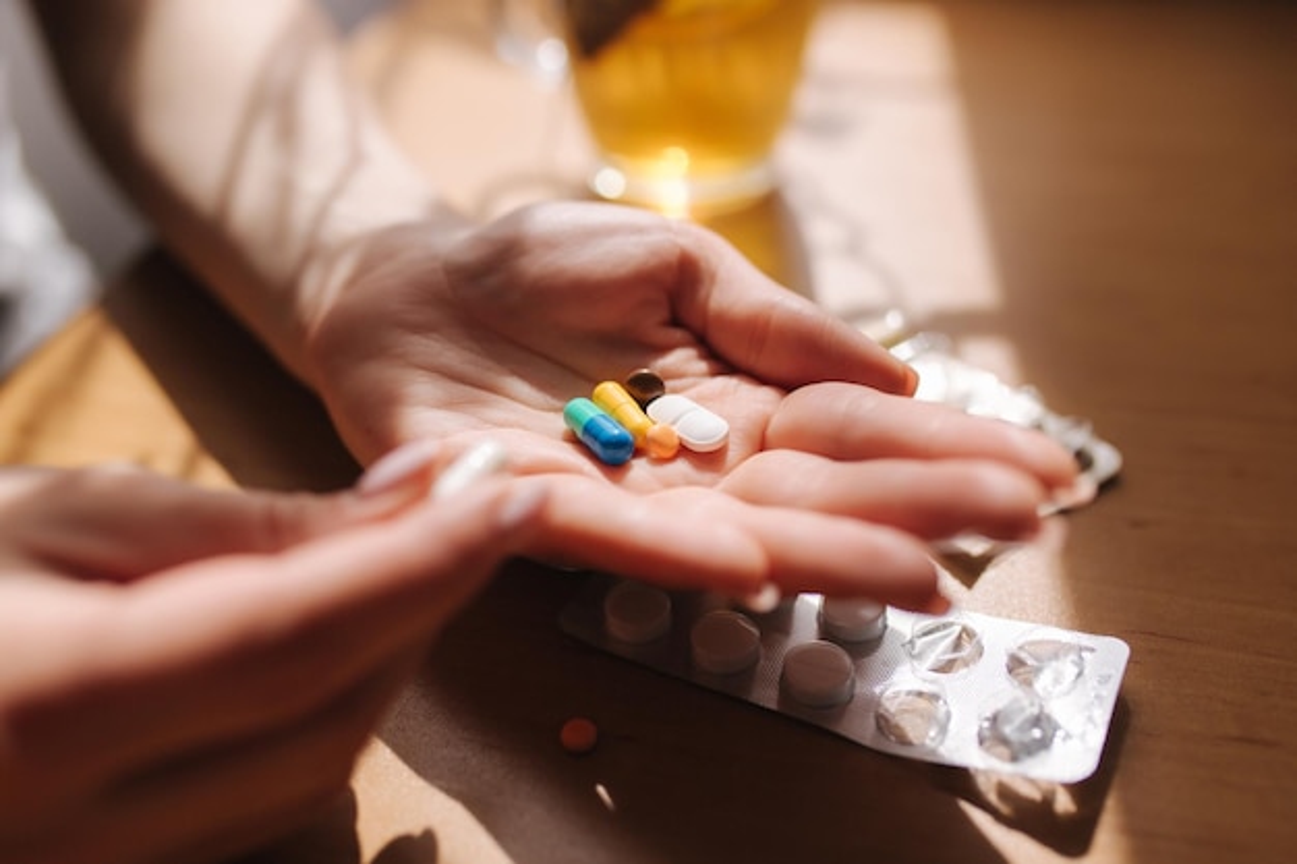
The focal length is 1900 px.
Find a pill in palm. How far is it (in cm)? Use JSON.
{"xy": [690, 421], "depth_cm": 41.8}
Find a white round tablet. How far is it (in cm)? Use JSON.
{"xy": [819, 674], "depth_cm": 38.6}
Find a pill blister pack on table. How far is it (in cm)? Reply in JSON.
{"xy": [879, 674], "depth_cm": 39.4}
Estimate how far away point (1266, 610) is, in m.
0.411
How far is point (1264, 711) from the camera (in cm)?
38.9
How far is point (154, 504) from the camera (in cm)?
34.3
